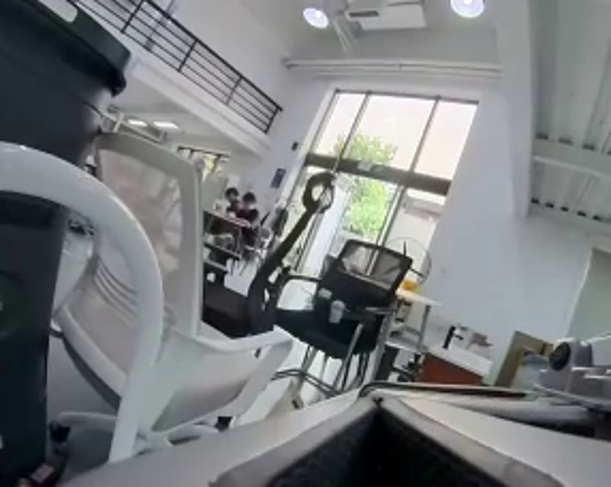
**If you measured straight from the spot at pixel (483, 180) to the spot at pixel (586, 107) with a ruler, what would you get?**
2.41 metres

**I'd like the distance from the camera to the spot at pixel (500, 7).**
1.21 metres

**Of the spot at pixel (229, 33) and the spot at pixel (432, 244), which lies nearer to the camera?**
the spot at pixel (432, 244)

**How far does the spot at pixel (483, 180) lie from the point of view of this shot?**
4.07 metres

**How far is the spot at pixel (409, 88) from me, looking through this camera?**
5.06 metres

